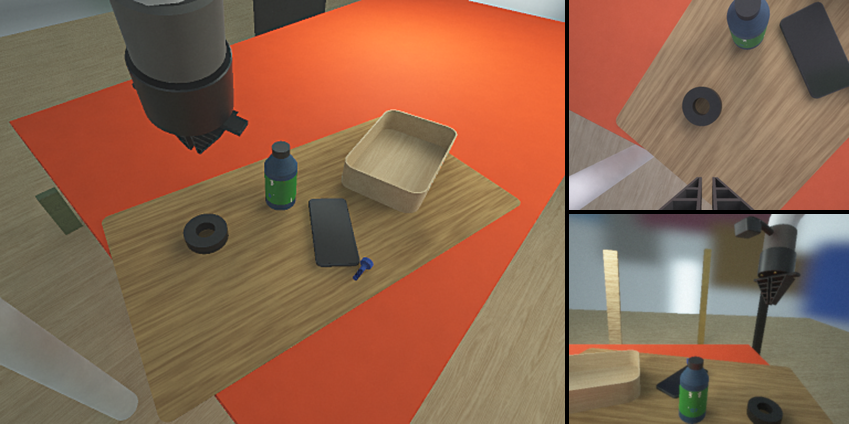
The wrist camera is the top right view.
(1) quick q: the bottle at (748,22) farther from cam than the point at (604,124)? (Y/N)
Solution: N
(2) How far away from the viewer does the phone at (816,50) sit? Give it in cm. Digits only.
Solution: 31.4
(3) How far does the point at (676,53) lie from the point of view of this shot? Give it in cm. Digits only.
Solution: 37.0
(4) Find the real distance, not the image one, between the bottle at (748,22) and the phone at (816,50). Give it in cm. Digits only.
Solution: 14.6
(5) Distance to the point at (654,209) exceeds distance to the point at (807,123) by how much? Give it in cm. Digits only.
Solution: 108.3
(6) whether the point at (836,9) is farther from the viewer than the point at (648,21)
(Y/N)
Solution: N
